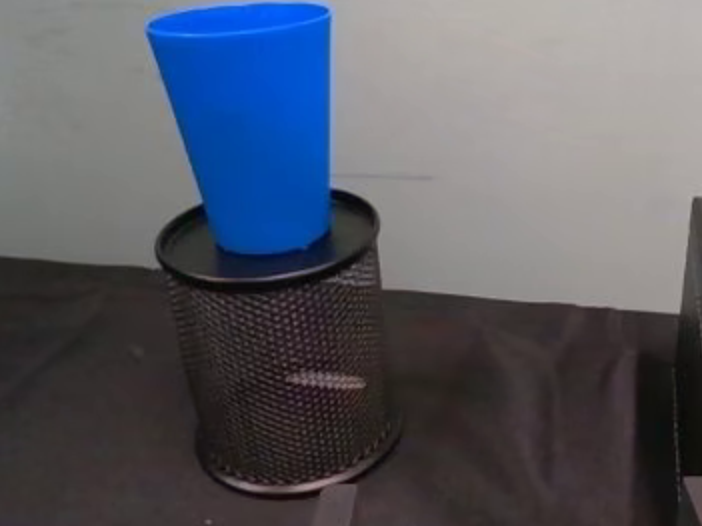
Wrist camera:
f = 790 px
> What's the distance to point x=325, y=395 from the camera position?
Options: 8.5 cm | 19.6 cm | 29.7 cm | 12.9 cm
29.7 cm
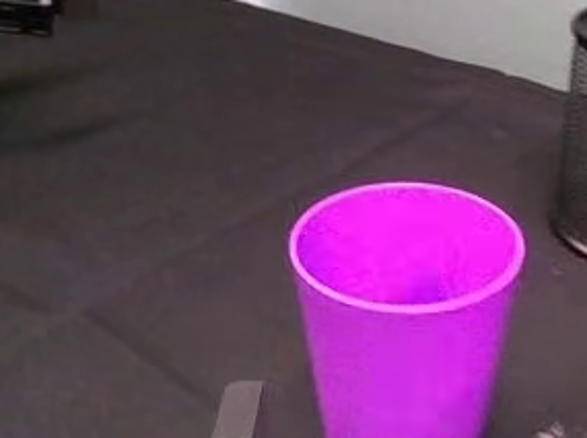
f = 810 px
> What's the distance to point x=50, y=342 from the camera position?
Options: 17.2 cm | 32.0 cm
32.0 cm
